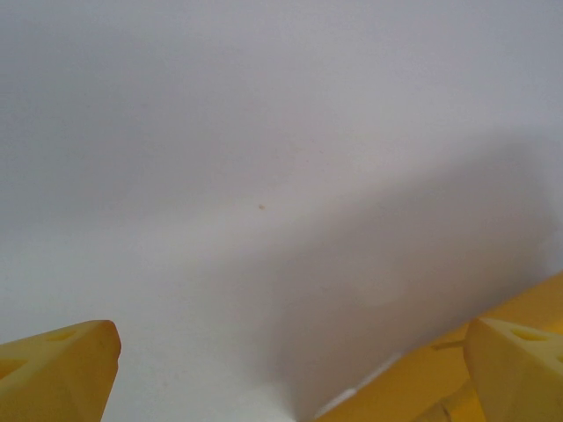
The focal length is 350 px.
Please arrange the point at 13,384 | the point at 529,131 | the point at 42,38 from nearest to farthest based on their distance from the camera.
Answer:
the point at 13,384 < the point at 42,38 < the point at 529,131

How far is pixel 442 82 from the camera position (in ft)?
0.975

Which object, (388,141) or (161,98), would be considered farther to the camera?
(388,141)

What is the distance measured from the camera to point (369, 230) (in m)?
0.238

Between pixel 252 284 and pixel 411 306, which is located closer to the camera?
pixel 252 284

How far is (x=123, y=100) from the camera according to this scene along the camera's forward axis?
18.5cm

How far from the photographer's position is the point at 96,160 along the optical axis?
0.573 feet

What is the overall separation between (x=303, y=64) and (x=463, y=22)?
195 millimetres

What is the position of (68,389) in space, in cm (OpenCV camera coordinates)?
(-4.9, 4.1, 7.9)

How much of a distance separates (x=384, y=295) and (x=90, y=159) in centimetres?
19.7

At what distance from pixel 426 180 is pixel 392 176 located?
0.034m

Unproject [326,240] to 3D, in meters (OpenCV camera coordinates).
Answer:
(0.031, 0.019, 0.222)

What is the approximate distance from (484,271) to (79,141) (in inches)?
11.83

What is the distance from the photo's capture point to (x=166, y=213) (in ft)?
0.606

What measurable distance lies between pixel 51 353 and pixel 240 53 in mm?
197

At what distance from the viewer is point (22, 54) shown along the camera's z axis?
0.554 feet

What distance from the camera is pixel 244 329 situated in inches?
7.53

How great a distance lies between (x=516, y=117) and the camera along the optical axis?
1.099 ft

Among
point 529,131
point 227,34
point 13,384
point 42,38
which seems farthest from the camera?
point 529,131

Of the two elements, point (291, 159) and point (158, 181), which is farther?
point (291, 159)

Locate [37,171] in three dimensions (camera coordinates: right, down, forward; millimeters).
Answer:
(-115, -19, 163)

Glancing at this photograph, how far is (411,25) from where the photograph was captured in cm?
29.3

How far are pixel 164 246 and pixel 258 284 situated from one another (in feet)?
0.186
